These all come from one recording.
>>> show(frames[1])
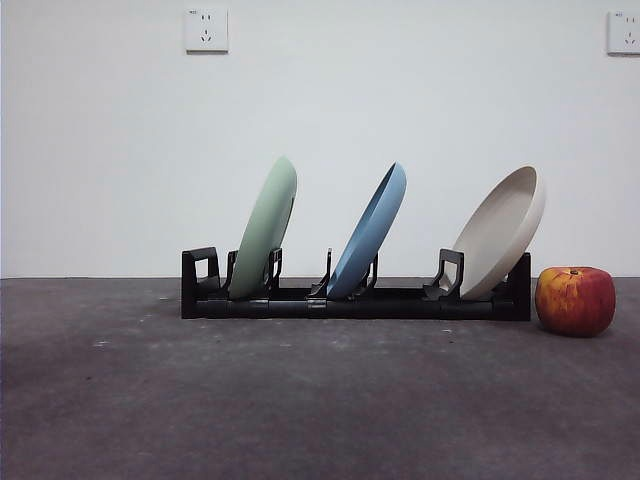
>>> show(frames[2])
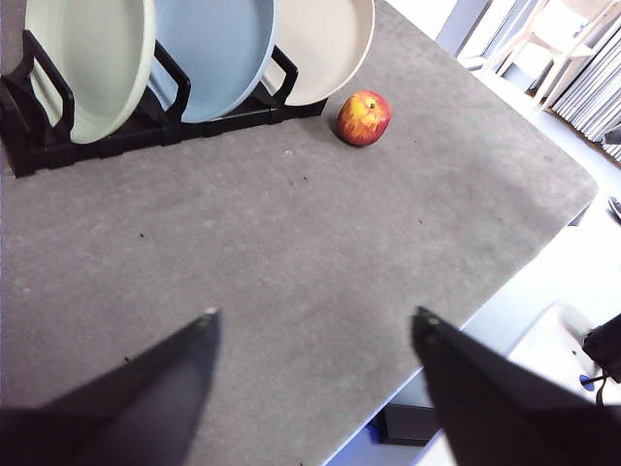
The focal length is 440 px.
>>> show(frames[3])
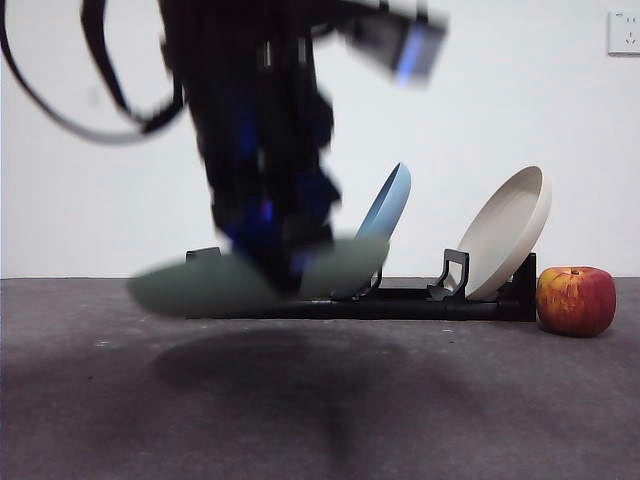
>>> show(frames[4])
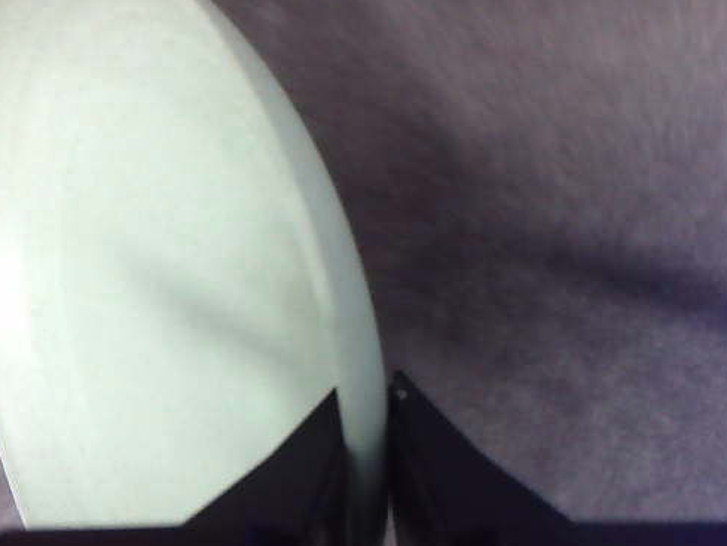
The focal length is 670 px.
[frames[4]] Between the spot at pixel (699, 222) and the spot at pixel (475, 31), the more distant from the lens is the spot at pixel (475, 31).
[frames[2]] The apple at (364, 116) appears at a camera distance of 59.1 cm.
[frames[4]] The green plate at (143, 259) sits 20.1 cm from the camera.
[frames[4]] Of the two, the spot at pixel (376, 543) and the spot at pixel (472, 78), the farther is the spot at pixel (472, 78).
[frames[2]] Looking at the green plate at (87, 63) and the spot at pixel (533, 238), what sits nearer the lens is the green plate at (87, 63).
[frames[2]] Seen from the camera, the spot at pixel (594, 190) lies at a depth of 83.2 cm.
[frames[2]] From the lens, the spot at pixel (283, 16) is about 62.3 cm away.
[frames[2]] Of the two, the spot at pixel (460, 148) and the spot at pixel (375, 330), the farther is the spot at pixel (460, 148).
